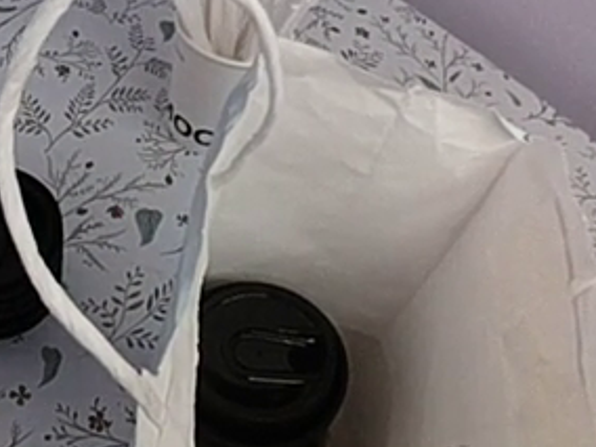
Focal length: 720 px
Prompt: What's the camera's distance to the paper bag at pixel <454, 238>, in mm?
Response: Roughly 324 millimetres

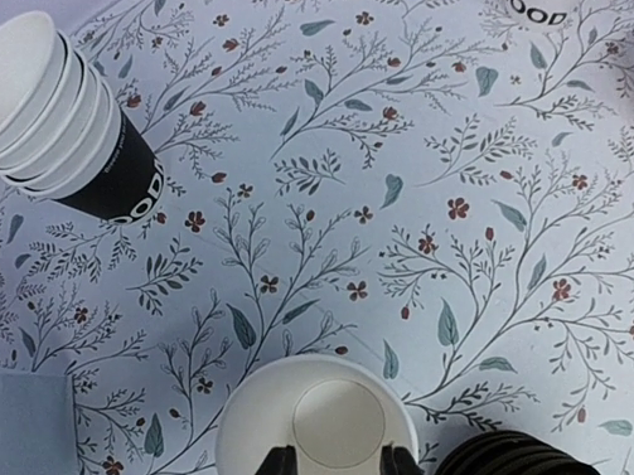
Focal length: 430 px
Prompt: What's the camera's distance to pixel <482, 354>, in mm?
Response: Roughly 266 millimetres

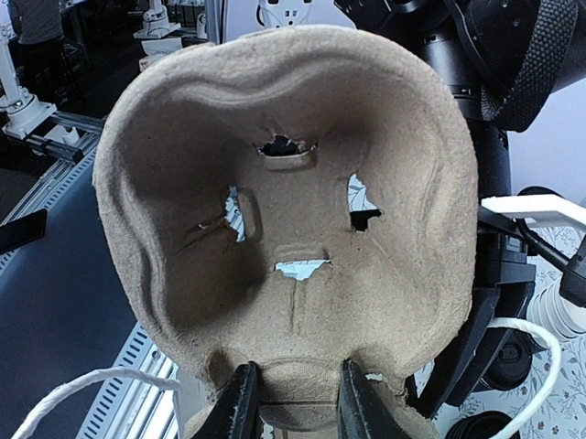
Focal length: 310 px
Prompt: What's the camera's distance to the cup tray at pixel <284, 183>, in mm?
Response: Roughly 111 millimetres

